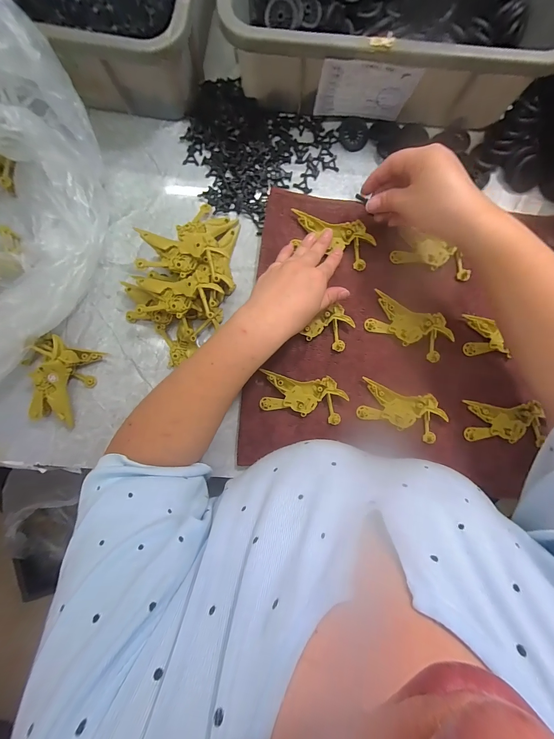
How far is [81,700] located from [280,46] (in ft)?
1.711

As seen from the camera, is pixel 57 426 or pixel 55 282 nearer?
pixel 55 282

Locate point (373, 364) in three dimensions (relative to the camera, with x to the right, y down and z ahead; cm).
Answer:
(11.9, -0.7, 36.9)

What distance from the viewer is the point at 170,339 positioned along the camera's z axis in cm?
37.2

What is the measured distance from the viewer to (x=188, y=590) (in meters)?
0.197

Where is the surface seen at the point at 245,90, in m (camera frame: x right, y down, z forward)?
(-0.040, -0.352, 0.378)

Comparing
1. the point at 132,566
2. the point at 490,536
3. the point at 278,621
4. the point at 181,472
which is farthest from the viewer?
the point at 181,472

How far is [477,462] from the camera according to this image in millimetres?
342

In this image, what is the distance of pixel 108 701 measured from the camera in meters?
0.150

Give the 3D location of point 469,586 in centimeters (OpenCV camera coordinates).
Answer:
(12.6, 14.3, 19.7)

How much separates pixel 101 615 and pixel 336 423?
26.8cm

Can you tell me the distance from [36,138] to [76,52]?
0.098 m

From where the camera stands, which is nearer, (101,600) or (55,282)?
(101,600)

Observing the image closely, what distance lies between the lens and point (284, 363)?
0.371 metres

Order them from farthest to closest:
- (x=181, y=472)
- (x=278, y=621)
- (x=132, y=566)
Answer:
(x=181, y=472), (x=132, y=566), (x=278, y=621)

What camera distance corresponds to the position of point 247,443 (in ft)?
1.206

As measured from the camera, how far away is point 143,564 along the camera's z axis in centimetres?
21.3

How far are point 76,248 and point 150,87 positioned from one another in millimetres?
206

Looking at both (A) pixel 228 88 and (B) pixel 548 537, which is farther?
(A) pixel 228 88

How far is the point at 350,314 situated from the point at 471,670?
326 millimetres

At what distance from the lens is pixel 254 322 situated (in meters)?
0.277

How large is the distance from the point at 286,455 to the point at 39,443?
0.318 m

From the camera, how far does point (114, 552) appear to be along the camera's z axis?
8.65 inches
